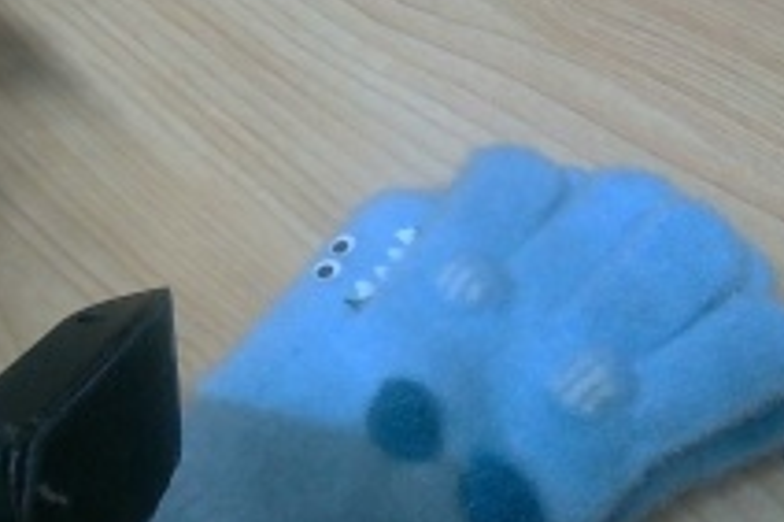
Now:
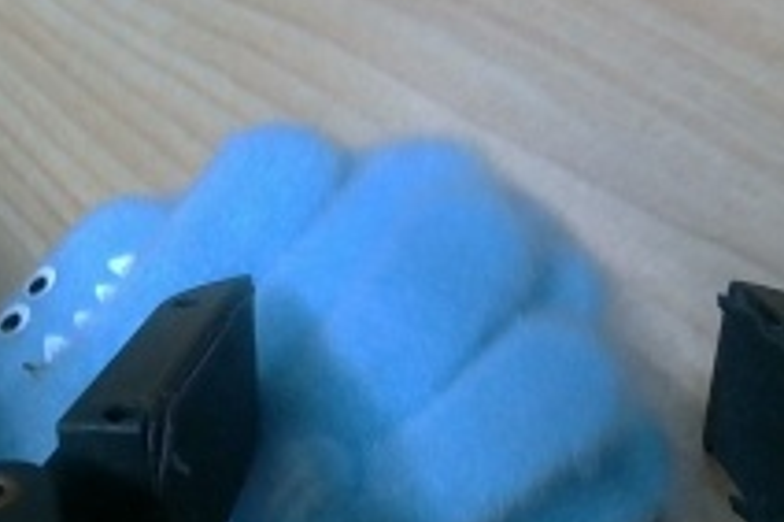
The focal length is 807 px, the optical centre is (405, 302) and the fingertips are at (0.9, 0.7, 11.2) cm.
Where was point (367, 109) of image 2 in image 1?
[558, 135]
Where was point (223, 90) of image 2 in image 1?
[441, 115]
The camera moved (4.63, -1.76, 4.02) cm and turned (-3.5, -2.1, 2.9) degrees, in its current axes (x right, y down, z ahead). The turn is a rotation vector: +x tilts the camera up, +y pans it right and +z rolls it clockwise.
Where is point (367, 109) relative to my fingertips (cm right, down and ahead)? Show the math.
Match in image 1: (558, 135)
Lens distortion: small
With the camera's turn undone = (558, 135) rotated by (3.5, 2.1, -2.9) degrees = (581, 73)
Disparity in x = 581 − 367 = 214 px
Pixels from centre = 581 − 405 = 176 px
Depth = (focal length × move right − pixels from centre × move ahead) / disparity = (807 × 4.63 − 176 × 4.02) / 214 = (3736.41 − 707.52) / 214 = 3028.89 / 214 = 14.2 cm
Right of the camera = (x − centre x) × depth / focal length = (367 − 405) × 14.2 / 807 = -0.7 cm
Down from the camera = (y − centre y) × depth / focal length = (109 − 302) × 14.2 / 807 = -3.4 cm
Offset = (right, down, depth) − fingertips = (-0.7, -3.4, 14.2) − (0.9, 0.7, 11.2) = (-1.6, -4.1, 3.0) cm
Between the fingers? no
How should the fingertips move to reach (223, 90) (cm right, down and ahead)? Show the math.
Match in image 1: (441, 115)
Lens distortion: small
With the camera's turn undone = (441, 115) rotated by (3.5, 2.1, -2.9) degrees = (461, 59)
Disparity in x = 461 − 223 = 238 px
Pixels from centre = 461 − 405 = 56 px
Depth = (focal length × move right − pixels from centre × move ahead) / disparity = (807 × 4.63 − 56 × 4.02) / 238 = (3736.41 − 225.12) / 238 = 3511.29 / 238 = 14.8 cm
Right of the camera = (x − centre x) × depth / focal length = (223 − 405) × 14.8 / 807 = -3.3 cm
Down from the camera = (y − centre y) × depth / focal length = (90 − 302) × 14.8 / 807 = -3.9 cm
Offset = (right, down, depth) − fingertips = (-3.3, -3.9, 14.8) − (0.9, 0.7, 11.2) = (-4.2, -4.6, 3.6) cm
Between the fingers? no
